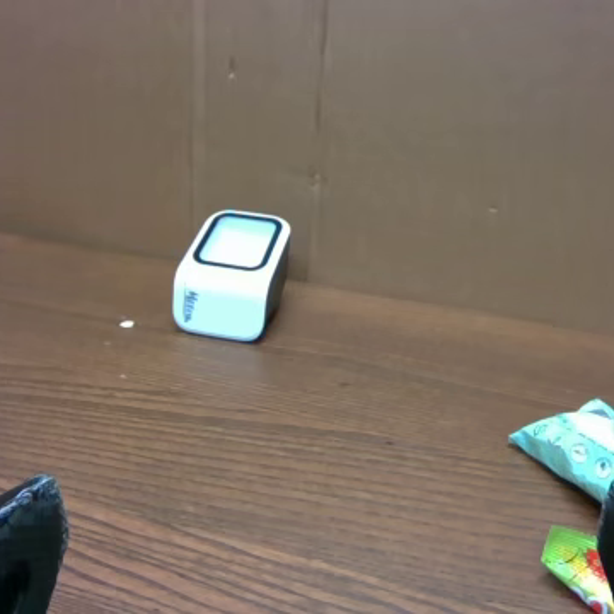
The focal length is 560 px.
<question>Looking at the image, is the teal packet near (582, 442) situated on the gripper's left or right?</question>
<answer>right</answer>
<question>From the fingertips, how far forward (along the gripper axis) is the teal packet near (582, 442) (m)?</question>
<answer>0.220</answer>
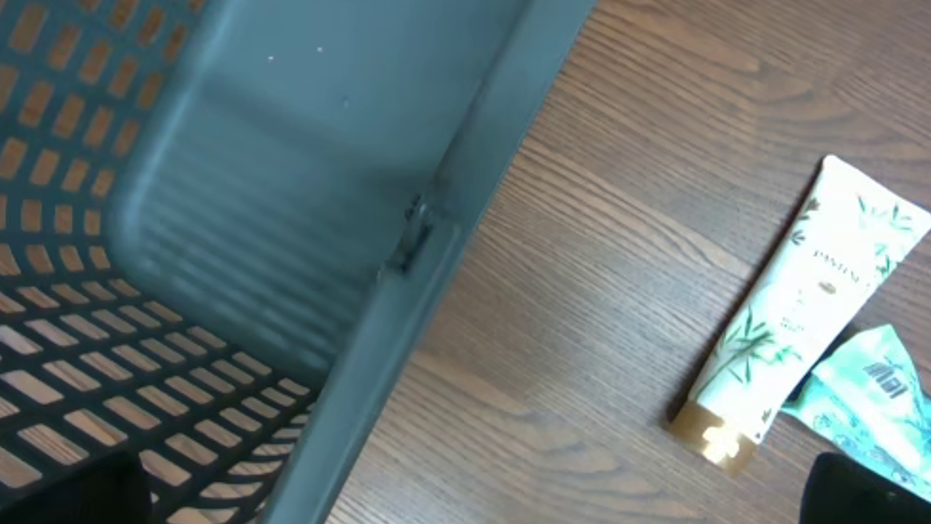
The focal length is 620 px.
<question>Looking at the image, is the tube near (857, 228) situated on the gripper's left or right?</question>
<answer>right</answer>
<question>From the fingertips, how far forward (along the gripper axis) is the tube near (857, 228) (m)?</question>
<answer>0.292</answer>
